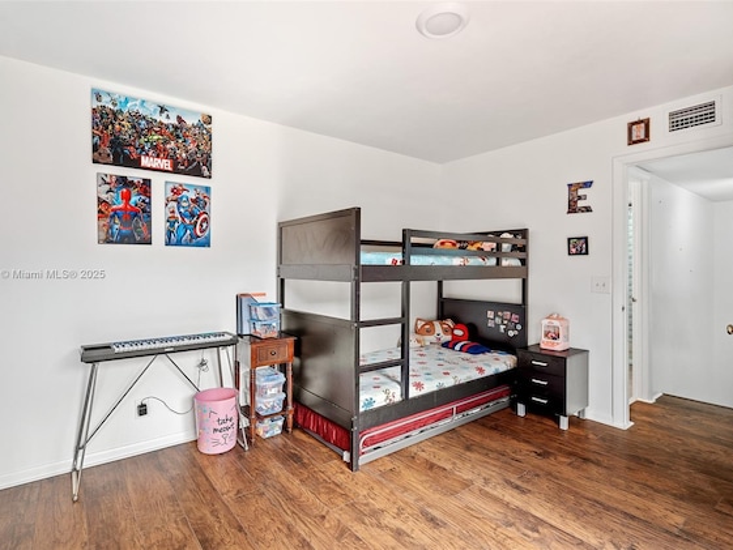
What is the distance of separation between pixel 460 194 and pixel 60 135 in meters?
3.47

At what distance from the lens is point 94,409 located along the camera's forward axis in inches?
97.1

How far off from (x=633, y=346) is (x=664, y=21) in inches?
116

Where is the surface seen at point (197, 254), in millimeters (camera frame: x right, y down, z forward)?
(-1221, -152, 2851)

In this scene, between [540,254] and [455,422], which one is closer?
[455,422]

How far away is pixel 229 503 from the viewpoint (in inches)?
81.6

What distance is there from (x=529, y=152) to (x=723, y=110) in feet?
4.32

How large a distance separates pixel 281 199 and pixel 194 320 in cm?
118

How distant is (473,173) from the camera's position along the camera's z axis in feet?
13.7

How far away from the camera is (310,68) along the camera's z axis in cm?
233

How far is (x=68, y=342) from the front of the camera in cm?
238

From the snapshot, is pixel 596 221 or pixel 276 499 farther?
pixel 596 221

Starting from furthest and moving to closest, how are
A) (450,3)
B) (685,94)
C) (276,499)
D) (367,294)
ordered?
(367,294), (685,94), (276,499), (450,3)

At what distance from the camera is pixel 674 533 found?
1.90 meters

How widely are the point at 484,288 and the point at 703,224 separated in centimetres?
262

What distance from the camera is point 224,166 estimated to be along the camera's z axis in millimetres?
2965

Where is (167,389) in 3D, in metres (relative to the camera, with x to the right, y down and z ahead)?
(-1.38, 0.80, 2.74)

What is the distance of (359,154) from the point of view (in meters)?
3.80

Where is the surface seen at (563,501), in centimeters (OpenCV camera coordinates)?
(105, 120, 215)

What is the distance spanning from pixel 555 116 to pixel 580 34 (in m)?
1.18

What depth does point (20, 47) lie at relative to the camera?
6.88 ft

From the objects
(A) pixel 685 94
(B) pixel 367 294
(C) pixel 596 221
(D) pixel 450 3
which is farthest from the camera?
(B) pixel 367 294

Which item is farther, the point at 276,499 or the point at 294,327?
the point at 294,327
